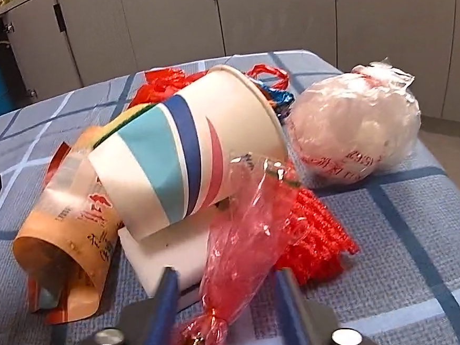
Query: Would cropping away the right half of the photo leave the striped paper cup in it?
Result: Yes.
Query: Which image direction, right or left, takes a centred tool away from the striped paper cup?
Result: Right.
